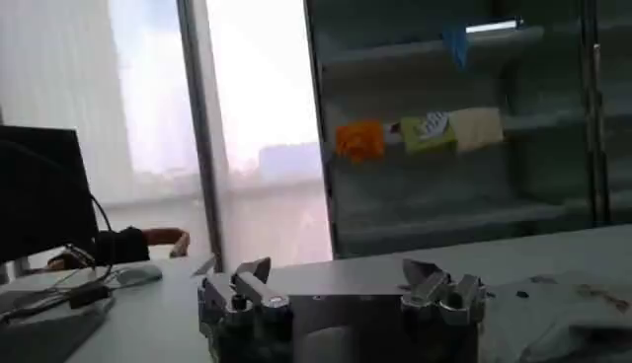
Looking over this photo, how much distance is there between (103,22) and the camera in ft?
6.044

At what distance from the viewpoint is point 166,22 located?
1.834m

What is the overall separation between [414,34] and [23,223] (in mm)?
1692

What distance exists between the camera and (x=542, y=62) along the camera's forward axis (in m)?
1.302

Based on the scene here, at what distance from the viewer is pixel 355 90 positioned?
1621 millimetres

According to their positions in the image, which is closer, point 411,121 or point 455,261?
point 455,261

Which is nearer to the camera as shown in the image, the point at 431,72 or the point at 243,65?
the point at 431,72

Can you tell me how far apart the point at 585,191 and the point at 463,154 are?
529 mm

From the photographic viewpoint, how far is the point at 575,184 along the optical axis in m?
1.233

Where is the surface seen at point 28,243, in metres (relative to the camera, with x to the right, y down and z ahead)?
(-0.703, 0.140, 0.786)

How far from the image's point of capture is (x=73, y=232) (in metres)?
0.893

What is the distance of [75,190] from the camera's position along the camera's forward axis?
0.912 metres

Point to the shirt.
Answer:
[563,312]

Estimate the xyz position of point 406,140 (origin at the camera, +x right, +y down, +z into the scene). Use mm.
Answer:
(340, -172, 1242)

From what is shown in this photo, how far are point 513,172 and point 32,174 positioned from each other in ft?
6.095

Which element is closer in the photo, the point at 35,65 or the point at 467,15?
the point at 467,15

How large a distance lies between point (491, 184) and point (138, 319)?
5.282 ft

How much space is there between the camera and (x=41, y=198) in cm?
82.6
